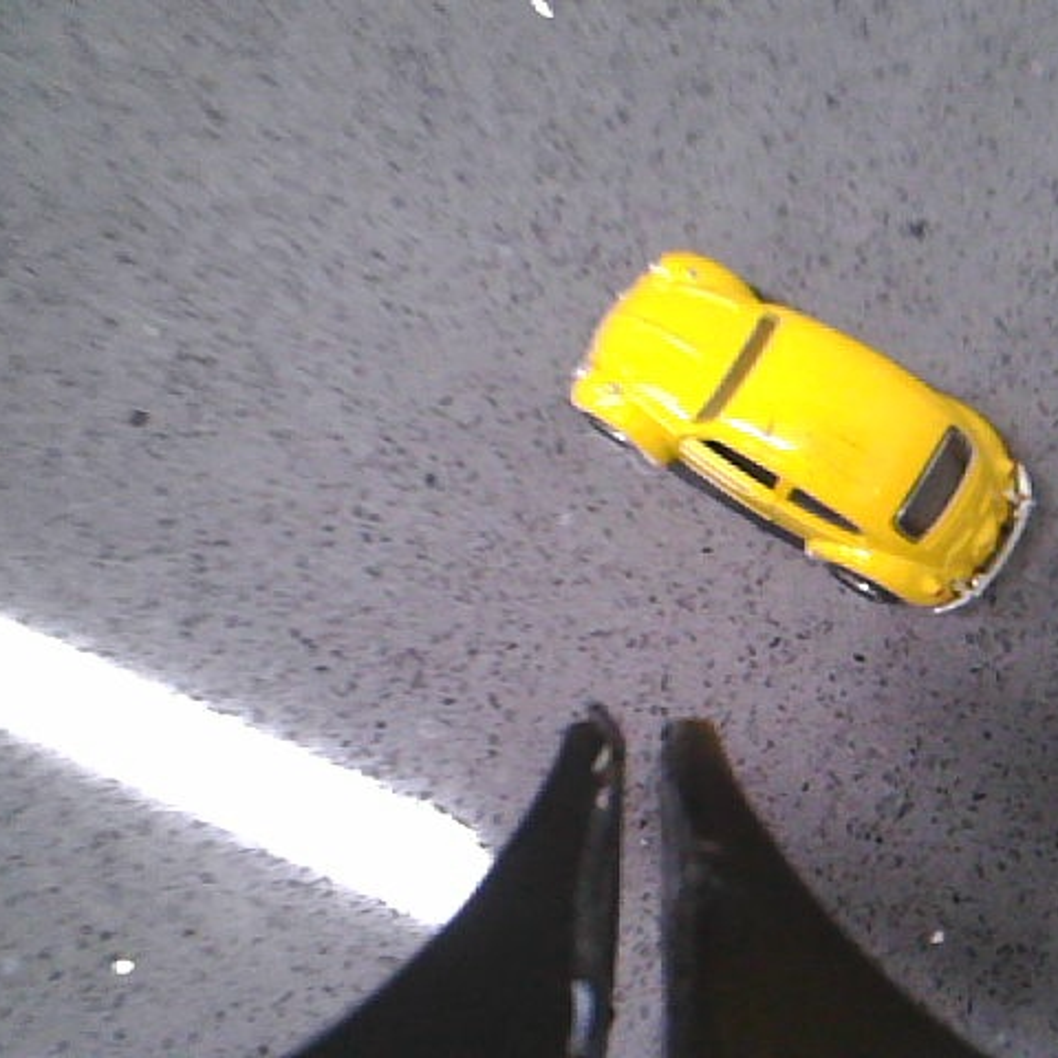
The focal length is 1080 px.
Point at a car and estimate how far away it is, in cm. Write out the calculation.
Location: (893, 483)
Endpoints: (611, 309), (1006, 559)
Span in pixels = sqrt((1006 - 611)^2 + (559 - 309)^2) = 467 px
Actual span ≈ 10.8 cm
Depth = focal length * actual span / span in pixels = 1080 * 10.8 / 467 = 25.0 cm
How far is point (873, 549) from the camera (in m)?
0.238
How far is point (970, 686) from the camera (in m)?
0.254
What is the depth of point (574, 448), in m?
0.270
